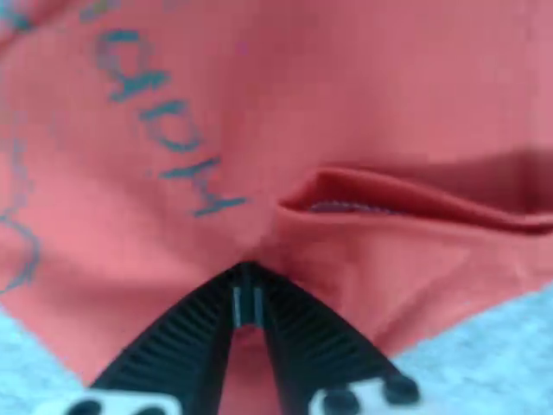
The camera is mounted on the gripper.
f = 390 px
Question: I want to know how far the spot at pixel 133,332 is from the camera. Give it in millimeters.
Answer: 132

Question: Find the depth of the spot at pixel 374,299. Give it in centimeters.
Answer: 12.5

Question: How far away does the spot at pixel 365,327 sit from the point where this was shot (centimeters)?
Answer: 12.8

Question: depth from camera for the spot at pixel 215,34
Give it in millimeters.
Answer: 103

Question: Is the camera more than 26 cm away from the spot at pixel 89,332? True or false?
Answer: false

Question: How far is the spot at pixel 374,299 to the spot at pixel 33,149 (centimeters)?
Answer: 11.1

